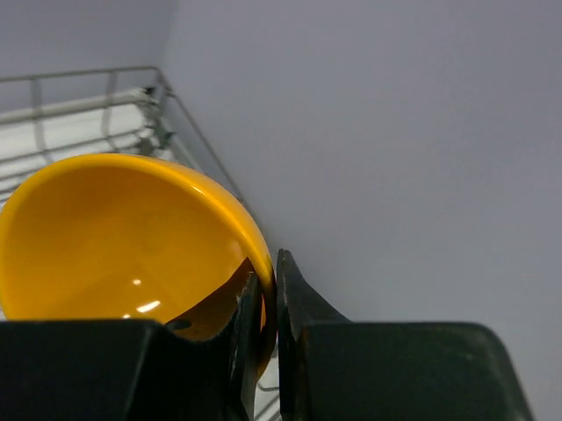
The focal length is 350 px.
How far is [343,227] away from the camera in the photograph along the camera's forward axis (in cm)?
49.8

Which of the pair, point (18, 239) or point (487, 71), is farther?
point (487, 71)

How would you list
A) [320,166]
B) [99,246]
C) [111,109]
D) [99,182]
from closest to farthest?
[99,182], [99,246], [320,166], [111,109]

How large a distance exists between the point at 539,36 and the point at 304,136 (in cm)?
27.1

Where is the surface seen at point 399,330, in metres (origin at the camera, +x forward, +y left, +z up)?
(0.033, -0.011, -0.011)

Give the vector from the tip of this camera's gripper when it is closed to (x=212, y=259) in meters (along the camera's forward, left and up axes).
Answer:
(0.023, 0.029, -0.004)

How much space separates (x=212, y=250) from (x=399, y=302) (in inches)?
15.16

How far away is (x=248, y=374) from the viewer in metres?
0.075

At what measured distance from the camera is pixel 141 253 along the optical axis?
0.173 metres

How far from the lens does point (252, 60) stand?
0.482 m

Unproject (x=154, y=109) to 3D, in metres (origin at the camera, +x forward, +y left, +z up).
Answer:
(0.620, 0.229, 0.187)

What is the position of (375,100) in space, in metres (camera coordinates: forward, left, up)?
(0.392, -0.105, 0.128)

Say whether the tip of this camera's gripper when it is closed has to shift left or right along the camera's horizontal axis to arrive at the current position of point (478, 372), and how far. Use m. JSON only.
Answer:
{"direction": "right", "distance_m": 0.023}

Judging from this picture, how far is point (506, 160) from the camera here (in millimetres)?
330

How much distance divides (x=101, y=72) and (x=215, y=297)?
54.9 cm

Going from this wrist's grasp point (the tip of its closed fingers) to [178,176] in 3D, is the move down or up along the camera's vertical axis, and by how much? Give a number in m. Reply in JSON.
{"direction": "up", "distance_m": 0.031}

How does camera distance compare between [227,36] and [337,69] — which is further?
[227,36]

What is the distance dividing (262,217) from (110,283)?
1.448 feet

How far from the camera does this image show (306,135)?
47.5 centimetres

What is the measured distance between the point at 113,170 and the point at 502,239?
14.86 inches

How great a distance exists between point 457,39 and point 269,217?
0.373m

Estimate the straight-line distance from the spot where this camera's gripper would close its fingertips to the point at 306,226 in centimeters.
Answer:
39.9

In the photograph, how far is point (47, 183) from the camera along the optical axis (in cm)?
12.0

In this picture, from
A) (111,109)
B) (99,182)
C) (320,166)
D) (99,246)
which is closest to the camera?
(99,182)

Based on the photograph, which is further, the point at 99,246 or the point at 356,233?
the point at 356,233

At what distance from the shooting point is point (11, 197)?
12.0cm

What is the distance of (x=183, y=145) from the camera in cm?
64.5
